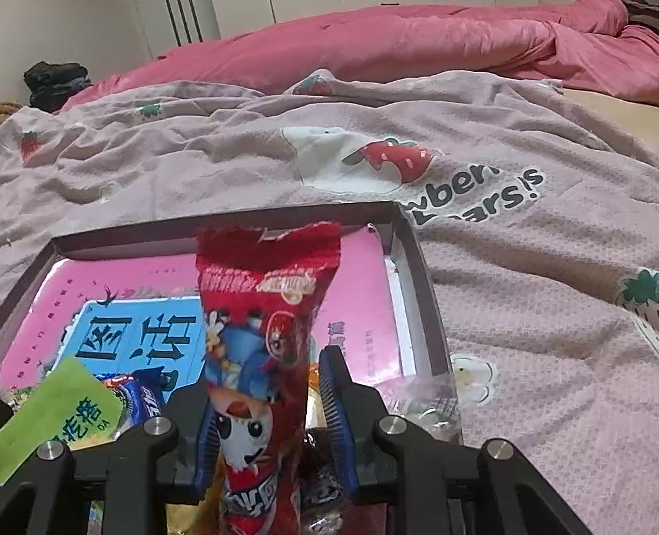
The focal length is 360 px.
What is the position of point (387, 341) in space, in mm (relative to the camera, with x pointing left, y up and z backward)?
(-32, -39, -191)

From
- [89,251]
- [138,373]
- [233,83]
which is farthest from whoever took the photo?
[233,83]

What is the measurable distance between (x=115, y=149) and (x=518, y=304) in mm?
469

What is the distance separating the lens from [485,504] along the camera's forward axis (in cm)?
6.0

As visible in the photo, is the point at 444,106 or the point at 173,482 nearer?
the point at 173,482

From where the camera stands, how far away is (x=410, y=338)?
188mm

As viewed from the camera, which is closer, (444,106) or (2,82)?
(444,106)

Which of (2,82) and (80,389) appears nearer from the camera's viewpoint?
(80,389)

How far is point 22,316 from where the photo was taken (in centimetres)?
21.2

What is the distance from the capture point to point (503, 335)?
0.601 feet

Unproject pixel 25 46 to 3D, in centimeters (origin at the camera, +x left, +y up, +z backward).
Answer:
(174.0, 134.8, -126.1)

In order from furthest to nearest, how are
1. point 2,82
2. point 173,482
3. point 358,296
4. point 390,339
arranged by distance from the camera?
point 2,82, point 358,296, point 390,339, point 173,482

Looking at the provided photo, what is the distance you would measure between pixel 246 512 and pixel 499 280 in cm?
18.9

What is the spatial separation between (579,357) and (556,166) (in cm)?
19.5

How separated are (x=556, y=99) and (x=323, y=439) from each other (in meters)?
0.469

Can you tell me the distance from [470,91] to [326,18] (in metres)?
0.872

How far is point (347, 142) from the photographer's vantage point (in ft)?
1.044

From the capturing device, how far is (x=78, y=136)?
0.446 metres

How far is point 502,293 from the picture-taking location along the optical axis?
0.667ft

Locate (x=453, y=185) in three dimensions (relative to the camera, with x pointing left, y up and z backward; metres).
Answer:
(-0.099, 0.064, -0.269)

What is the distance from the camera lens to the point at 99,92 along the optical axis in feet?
2.234

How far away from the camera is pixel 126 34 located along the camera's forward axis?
2.283 metres

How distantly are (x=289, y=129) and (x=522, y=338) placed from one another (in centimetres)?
27.8
